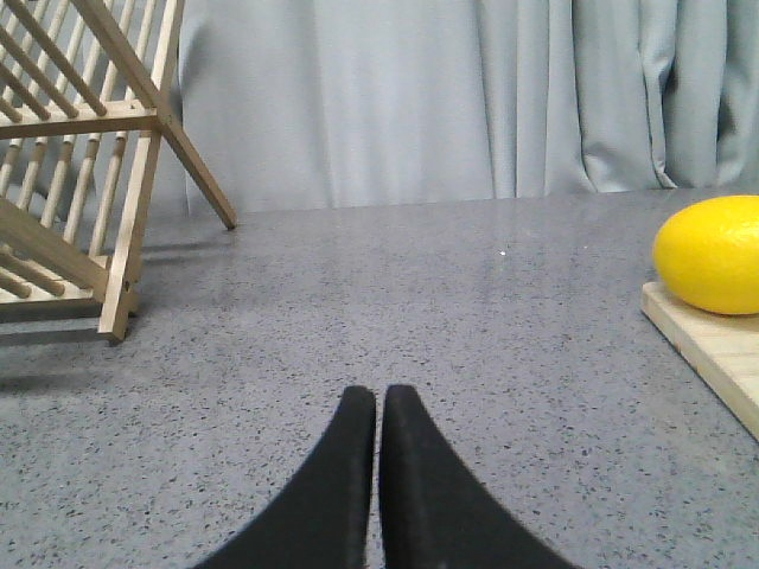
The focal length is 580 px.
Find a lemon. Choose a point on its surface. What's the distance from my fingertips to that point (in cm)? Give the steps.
Where the fingertips would meet: pixel (378, 427), depth ≈ 11.6 cm
Lemon: pixel (707, 243), depth ≈ 31.1 cm
Forward = object depth - fingertip depth = 31.1 - 11.6 = 19.5 cm
Right of the fingertips ≈ 17.3 cm
Down from the fingertips ≈ -4.2 cm
Total distance = √(forward² + right² + down²) = √(19.5² + 17.3² + (-4.2)²) = 26.4 cm
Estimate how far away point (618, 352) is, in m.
0.339
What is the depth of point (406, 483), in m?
0.081
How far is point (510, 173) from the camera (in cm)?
69.6
